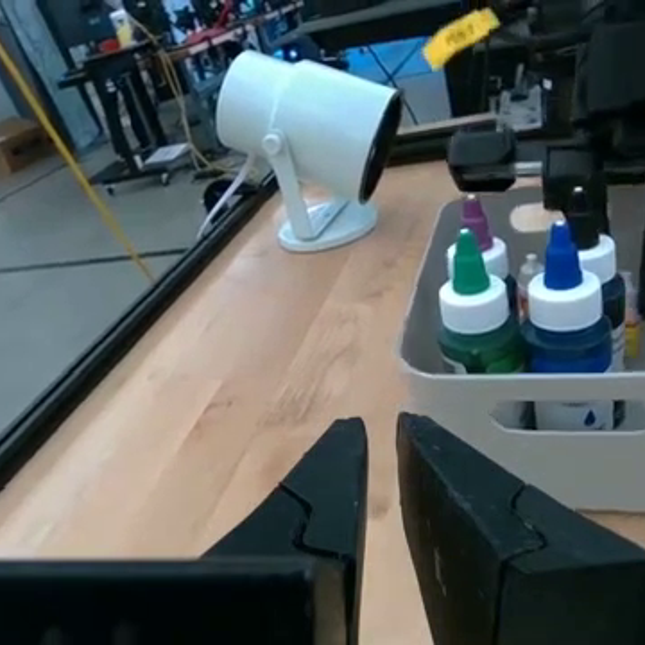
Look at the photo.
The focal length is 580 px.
To put the small bottle at (x=482, y=346) dead centre, is aiming the camera a bit more to the right the correct fix?
[a] yes
[b] no
-> a
A graduated filter darkens the photo progressively toward its top edge. Which of the small bottle at (x=482, y=346) or the large white cylinder at (x=335, y=113) gets darkened more?
[a] the large white cylinder
[b] the small bottle
-> a
Which of the small bottle at (x=482, y=346) or the large white cylinder at (x=335, y=113) survives longer if the picture is cropped downward from its top?
[a] the large white cylinder
[b] the small bottle
-> b
Which way in the image would the small bottle at (x=482, y=346) need to slide to cover the large white cylinder at (x=335, y=113), right or left?
[a] right
[b] left
-> b
